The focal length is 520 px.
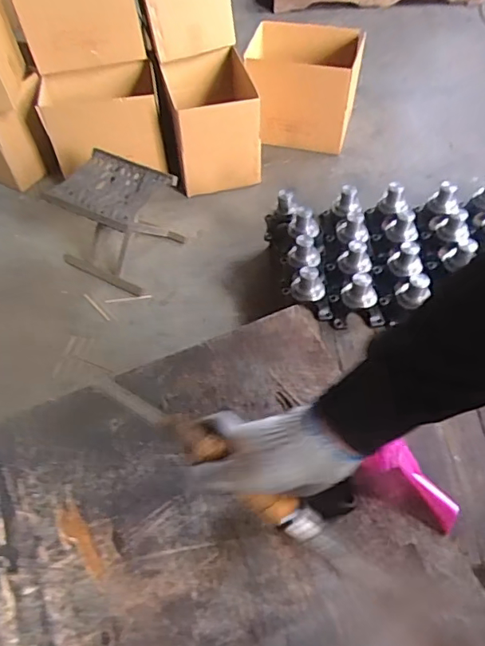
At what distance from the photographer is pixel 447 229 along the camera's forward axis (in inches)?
54.57

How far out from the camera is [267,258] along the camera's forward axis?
154.1 centimetres

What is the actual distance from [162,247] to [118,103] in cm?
45.0

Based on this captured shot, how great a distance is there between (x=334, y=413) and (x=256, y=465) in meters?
0.075

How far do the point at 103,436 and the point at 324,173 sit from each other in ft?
4.307

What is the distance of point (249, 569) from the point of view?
653 millimetres

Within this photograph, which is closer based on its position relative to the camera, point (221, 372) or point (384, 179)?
point (221, 372)

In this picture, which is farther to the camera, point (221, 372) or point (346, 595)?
point (221, 372)

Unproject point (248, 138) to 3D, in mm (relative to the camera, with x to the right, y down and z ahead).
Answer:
(19, -588, 1640)

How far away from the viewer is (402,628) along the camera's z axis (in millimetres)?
612

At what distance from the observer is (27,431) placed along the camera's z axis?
2.537 ft

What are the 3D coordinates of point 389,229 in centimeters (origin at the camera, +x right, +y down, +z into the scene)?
(40.1, -25.5, 140.3)

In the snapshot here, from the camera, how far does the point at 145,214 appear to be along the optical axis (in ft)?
5.761

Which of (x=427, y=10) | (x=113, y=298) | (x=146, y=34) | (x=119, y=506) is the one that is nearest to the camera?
(x=119, y=506)

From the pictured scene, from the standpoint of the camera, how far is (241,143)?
1.657 metres

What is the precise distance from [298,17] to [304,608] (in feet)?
8.051

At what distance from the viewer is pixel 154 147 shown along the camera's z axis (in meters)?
1.737

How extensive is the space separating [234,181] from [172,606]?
1.435 m

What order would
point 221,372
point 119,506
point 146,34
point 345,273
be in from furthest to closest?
point 146,34 > point 345,273 > point 221,372 > point 119,506

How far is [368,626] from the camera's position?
0.613 metres

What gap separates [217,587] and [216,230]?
1235mm

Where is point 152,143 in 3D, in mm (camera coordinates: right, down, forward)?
(-301, -600, 1725)

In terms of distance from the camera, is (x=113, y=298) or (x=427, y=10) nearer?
(x=113, y=298)
